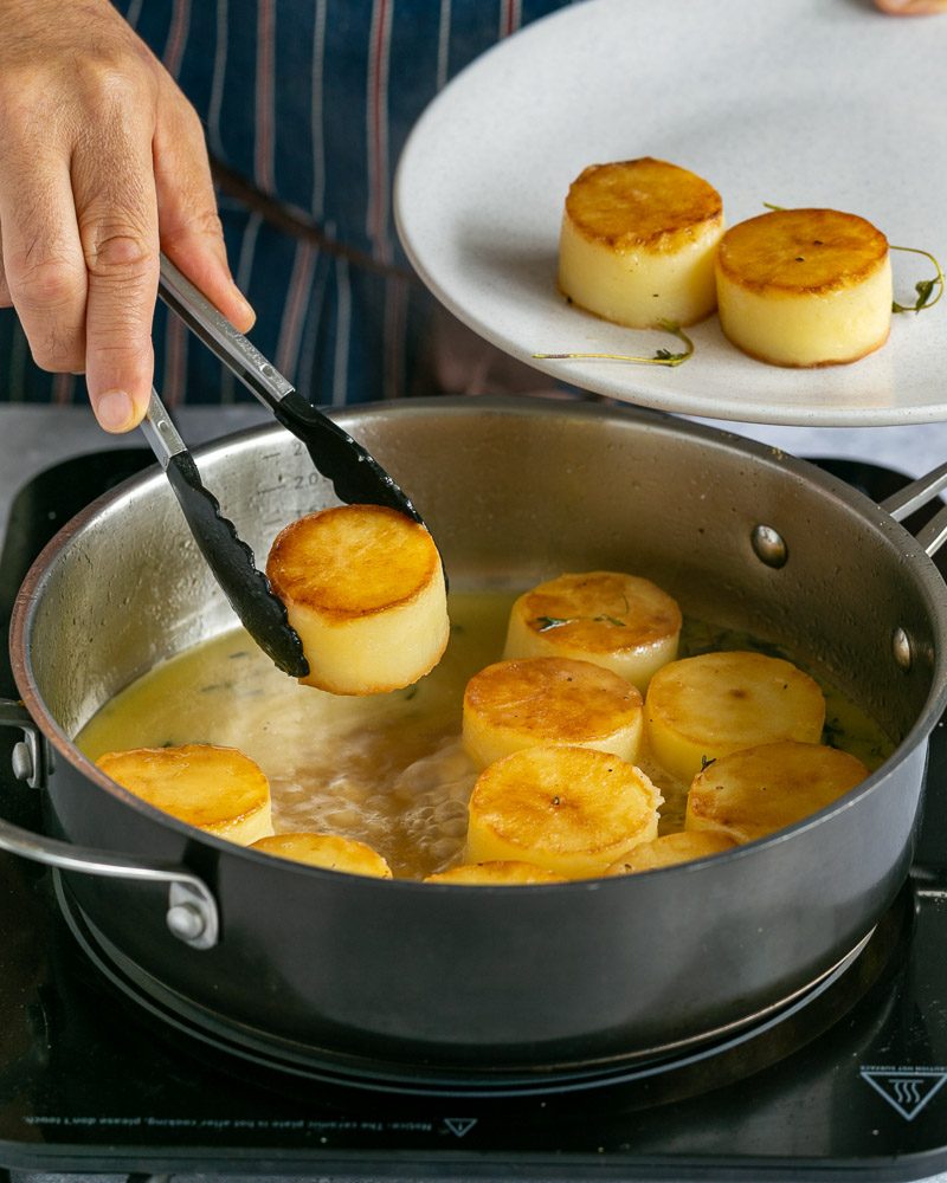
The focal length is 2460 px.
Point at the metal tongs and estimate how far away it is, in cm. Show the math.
Pixel: (205, 504)
Edges: (162, 256), (304, 674)
Span in the image = √((304 − 162)² + (674 − 256)²) = 441 px
Actual span ≈ 13.0 cm
Depth = focal length × actual span / span in the image = 2460 × 13.0 / 441 = 72.5 cm
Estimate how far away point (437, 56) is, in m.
0.934
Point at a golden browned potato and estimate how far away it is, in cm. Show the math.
Pixel: (561, 809)
Edges: (469, 814), (661, 802)
Span in the image = √((661 − 469)² + (814 − 802)²) = 192 px
Actual span ≈ 5.4 cm
Depth = focal length × actual span / span in the image = 2460 × 5.4 / 192 = 69.2 cm
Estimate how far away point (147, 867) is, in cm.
61.7
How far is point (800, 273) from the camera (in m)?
0.749
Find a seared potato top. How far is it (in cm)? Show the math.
Pixel: (801, 251)
Edges: (717, 254), (887, 247)
Span in the image = √((887 − 717)² + (254 − 247)²) = 170 px
Actual span ≈ 5.2 cm
Depth = focal length × actual span / span in the image = 2460 × 5.2 / 170 = 75.2 cm
